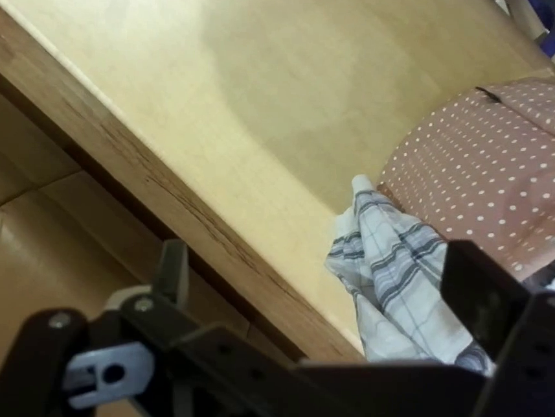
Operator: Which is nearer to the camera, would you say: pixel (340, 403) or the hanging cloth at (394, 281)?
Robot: pixel (340, 403)
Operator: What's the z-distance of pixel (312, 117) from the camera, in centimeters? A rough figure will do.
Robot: 73 cm
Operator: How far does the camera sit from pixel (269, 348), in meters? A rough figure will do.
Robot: 1.22 m
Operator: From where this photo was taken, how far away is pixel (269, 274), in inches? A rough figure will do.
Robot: 51 in
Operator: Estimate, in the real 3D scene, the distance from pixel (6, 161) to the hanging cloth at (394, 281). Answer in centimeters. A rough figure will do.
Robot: 88 cm
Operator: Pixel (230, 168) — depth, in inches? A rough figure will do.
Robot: 30 in
